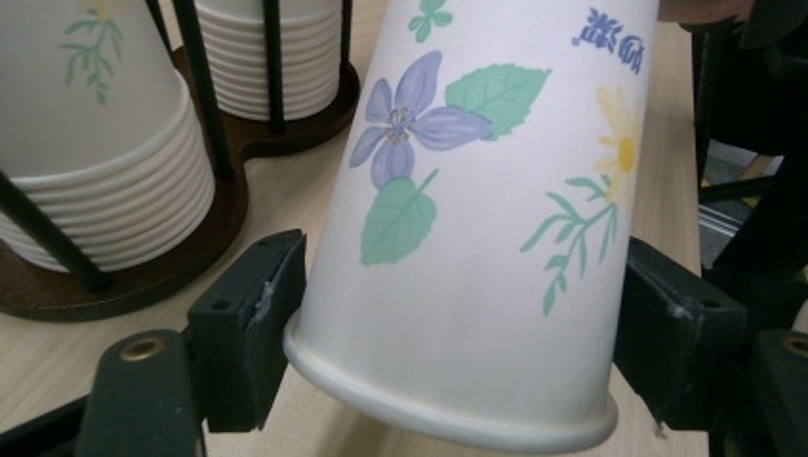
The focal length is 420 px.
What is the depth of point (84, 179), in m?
0.115
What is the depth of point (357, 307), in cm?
5.7
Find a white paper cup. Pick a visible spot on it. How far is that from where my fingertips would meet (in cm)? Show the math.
Where the fingertips would meet: at (439, 256), depth ≈ 11.4 cm
White paper cup: at (452, 326), depth ≈ 5.2 cm
Ahead = object depth − fingertip depth = 5.2 − 11.4 = -6.2 cm
Right of the fingertips ≈ -0.4 cm
Down from the fingertips ≈ 0.5 cm
Total distance = √(ahead² + right² + down²) = √((-6.2)² + (-0.4)² + 0.5²) = 6.2 cm
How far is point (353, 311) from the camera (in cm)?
5.7
